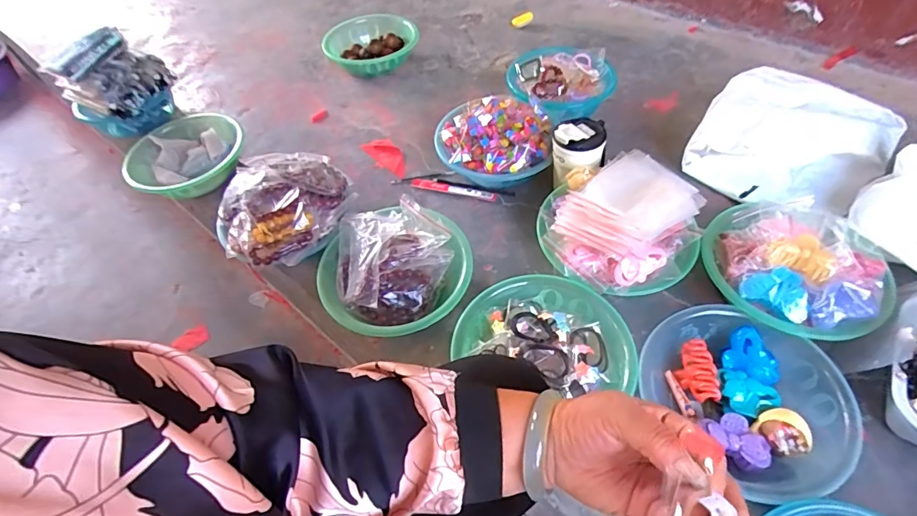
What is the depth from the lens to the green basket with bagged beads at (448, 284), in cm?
73.3
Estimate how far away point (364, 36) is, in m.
1.123
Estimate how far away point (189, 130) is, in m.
0.985
